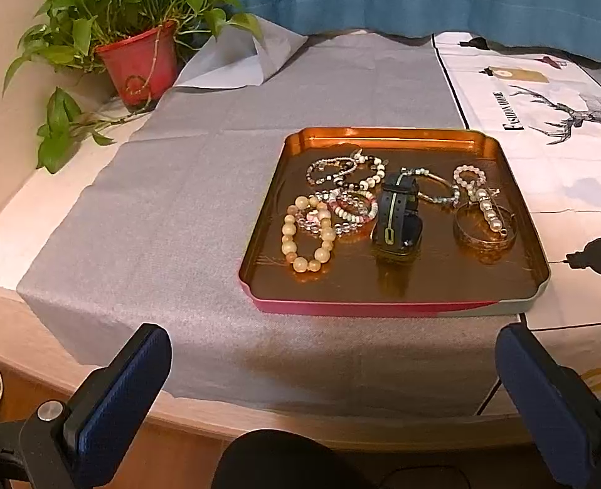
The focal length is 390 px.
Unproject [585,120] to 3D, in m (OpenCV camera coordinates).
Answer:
(0.419, -0.176, 0.436)

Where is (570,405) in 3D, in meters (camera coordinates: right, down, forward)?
(0.058, 0.037, 0.064)

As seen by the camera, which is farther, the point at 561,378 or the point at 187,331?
the point at 187,331

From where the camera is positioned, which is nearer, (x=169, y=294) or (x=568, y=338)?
(x=568, y=338)

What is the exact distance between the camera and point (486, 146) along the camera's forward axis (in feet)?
1.33

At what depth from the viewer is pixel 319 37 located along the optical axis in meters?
0.75

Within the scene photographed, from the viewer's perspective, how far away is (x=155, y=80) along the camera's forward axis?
1.962ft

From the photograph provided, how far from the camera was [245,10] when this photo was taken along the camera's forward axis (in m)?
0.67

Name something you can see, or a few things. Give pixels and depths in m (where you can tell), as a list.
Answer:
- pearl strand (480, 195)
- worktop (335, 427)
- dark watch (398, 220): 0.286 m
- grey cloth (185, 195): 0.427 m
- potted plant (128, 38): 0.517 m
- copper-coloured tray (517, 239): 0.308 m

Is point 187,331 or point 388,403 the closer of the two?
point 187,331

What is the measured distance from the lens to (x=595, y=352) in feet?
0.82

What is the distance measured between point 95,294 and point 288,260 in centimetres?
19.5

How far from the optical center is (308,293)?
0.31 metres

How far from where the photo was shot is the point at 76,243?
396 mm

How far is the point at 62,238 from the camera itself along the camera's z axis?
16.07 inches

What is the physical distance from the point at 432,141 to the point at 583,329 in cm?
28.1

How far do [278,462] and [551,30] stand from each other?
2.764 feet

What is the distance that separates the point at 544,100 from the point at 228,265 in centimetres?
53.1
